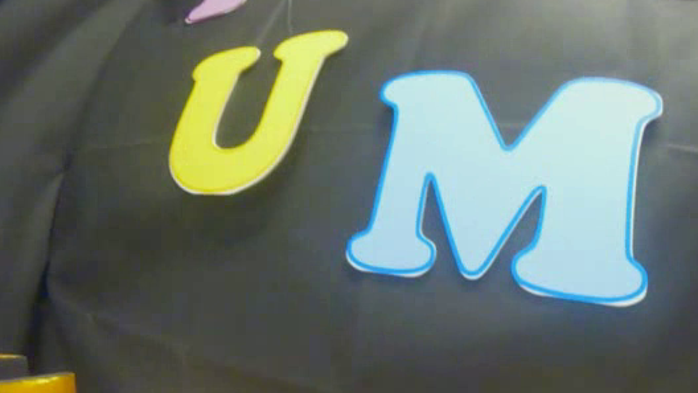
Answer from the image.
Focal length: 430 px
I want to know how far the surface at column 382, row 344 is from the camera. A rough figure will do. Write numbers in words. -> Eighteen inches.
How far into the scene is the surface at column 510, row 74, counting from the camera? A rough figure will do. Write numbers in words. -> Nineteen inches.
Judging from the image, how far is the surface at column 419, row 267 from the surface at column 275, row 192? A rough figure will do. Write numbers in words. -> Ten inches.
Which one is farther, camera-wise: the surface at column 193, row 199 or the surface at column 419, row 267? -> The surface at column 193, row 199.
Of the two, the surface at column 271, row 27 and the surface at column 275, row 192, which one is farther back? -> The surface at column 271, row 27.
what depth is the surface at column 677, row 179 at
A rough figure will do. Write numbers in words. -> Fifteen inches.
